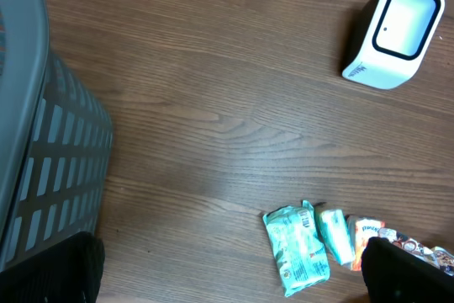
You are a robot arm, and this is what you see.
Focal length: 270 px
**Is the gap between the fingertips and the grey basket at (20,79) smaller than 0.2 m? Write 1 for yes and 0 for no.**
1

